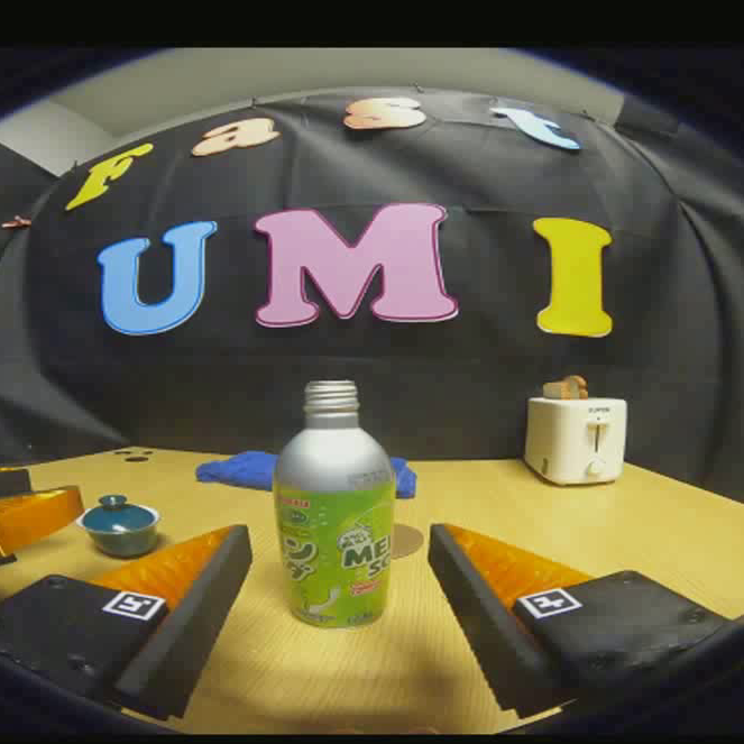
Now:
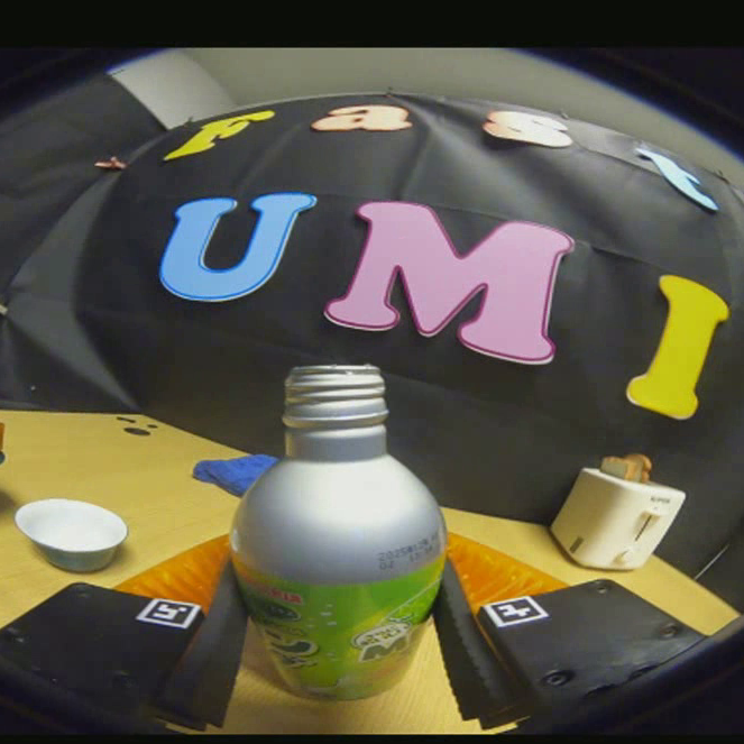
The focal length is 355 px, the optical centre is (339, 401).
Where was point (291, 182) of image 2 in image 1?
[189, 211]
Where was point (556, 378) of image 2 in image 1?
[467, 327]
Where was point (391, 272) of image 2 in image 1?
[299, 273]
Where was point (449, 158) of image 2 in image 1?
[320, 159]
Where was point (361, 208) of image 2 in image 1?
[257, 223]
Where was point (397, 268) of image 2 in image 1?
[303, 268]
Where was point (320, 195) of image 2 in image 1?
[218, 219]
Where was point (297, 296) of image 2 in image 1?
[229, 311]
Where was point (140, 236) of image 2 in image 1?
[73, 287]
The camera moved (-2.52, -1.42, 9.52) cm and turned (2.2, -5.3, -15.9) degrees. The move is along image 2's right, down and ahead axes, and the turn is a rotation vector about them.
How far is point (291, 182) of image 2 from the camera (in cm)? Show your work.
In image 1: (189, 211)
Lens distortion: too large to triangulate
Depth by eye ≈ 57.2 cm
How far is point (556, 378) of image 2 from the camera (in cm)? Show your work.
In image 1: (467, 327)
Lens distortion: too large to triangulate
Depth by eye ≈ 48.7 cm
